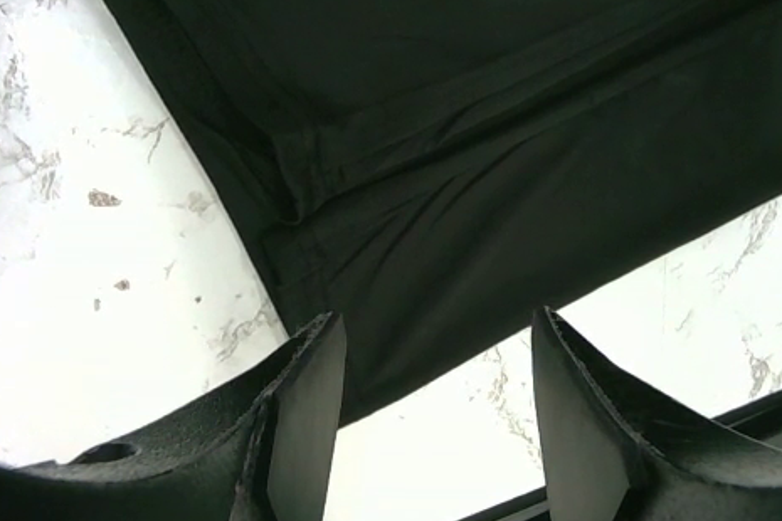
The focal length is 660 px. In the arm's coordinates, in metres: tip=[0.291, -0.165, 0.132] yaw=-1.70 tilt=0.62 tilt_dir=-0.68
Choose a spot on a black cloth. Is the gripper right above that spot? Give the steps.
Black cloth: at (468, 73)
Going straight down, the gripper lands at: (331, 191)
Error right in the picture ≈ 0.056 m
Error up in the picture ≈ 0.042 m
Picture right, in the arm's axes = (cos(yaw), sin(yaw)) = (cos(-1.70), sin(-1.70)) = (-0.129, -0.992)
Picture up, in the arm's axes = (-sin(yaw), cos(yaw)) = (0.992, -0.129)
Move = error right × picture right + error up × picture up = 0.056 × (-0.129, -0.992) + 0.042 × (0.992, -0.129) = (0.034, -0.061) m
New position = tip + move = (0.291, -0.165) + (0.034, -0.061) = (0.325, -0.226) m
Distance to move = √(0.034² + (-0.061)²) = 0.070 m
Lined up (within 0.02 m)? 0.070 ≥ 0.02, so no
